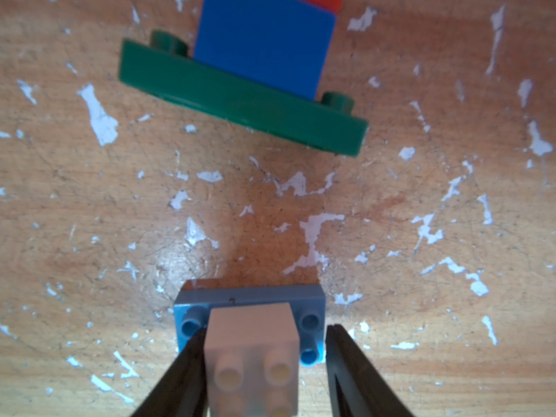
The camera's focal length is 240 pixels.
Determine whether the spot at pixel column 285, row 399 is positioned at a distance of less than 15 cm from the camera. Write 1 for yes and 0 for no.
1
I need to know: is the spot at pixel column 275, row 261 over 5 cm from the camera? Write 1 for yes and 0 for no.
1
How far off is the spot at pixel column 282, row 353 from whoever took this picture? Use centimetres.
7.8
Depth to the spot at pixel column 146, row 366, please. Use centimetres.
11.3
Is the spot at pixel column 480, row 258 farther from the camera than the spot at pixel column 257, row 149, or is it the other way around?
spot at pixel column 480, row 258
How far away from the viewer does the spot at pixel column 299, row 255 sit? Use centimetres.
10.5
